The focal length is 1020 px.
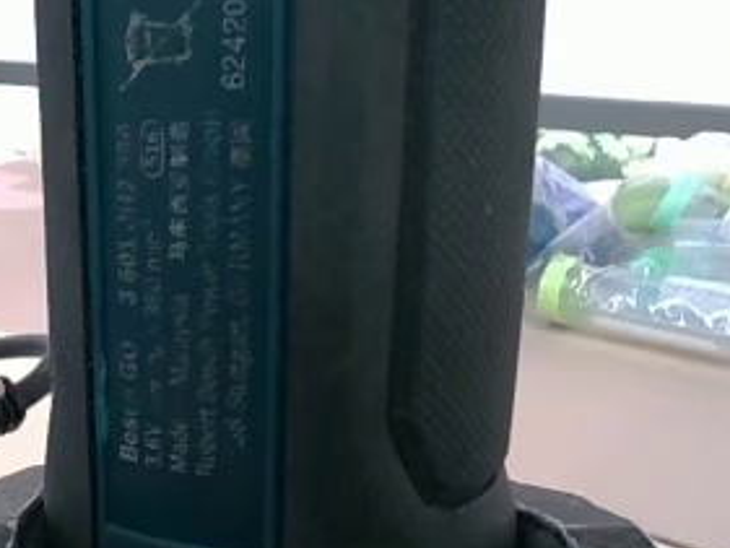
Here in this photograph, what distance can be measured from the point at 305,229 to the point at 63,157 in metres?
0.017

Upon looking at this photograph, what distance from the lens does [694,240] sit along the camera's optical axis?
57.0cm

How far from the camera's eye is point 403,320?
0.067 metres

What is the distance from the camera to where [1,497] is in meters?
0.078

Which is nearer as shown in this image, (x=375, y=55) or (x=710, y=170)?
(x=375, y=55)

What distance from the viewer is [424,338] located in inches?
2.66

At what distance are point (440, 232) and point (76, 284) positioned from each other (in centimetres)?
2.4

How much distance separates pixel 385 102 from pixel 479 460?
0.026 m

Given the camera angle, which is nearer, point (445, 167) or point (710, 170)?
point (445, 167)

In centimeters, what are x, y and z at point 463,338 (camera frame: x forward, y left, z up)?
(7.0, -0.6, -0.4)

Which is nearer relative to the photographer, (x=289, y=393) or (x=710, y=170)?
(x=289, y=393)

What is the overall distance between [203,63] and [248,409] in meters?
0.022

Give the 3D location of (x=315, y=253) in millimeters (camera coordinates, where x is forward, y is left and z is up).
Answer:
(64, 3, 1)

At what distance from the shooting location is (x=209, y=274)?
0.214 feet

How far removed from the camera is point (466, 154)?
68mm

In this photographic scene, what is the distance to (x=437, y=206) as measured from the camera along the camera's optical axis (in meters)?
0.067

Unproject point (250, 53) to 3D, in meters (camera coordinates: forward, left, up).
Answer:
(0.063, 0.007, 0.013)

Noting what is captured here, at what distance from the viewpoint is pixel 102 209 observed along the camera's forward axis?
67mm

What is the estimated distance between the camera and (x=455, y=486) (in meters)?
0.071

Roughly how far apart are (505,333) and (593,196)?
0.595m

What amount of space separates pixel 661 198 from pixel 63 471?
56.8cm
